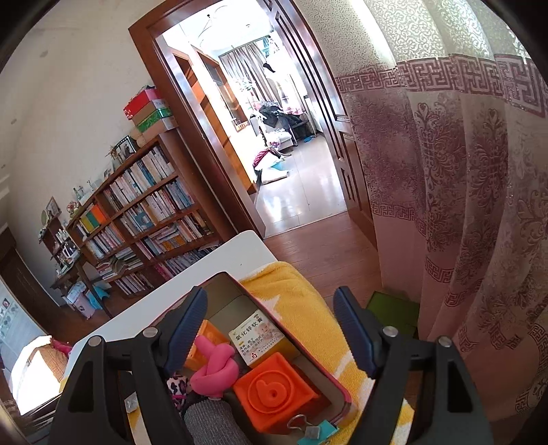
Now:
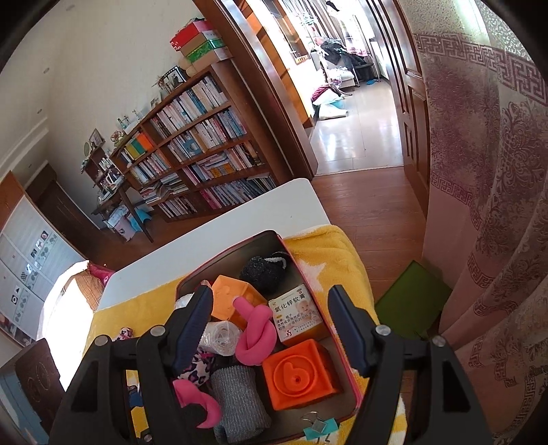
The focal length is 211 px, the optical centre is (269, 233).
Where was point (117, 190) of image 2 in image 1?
[74, 264]
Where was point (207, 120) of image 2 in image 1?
[156, 192]
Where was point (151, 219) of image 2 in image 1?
[109, 296]
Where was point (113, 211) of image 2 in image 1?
[71, 287]
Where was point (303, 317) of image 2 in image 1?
[265, 337]
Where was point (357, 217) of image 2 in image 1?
[311, 268]
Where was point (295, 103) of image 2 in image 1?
[237, 170]
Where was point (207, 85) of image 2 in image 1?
[155, 155]
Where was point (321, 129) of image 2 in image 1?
[264, 193]
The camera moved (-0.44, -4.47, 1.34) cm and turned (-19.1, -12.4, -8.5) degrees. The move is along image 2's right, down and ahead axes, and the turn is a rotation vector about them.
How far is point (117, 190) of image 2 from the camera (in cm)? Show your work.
In image 1: (74, 264)
Lens distortion: too large to triangulate
Depth ≈ 182.9 cm
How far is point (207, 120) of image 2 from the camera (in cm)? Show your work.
In image 1: (156, 192)
Lens distortion: too large to triangulate
Depth ≈ 121.3 cm
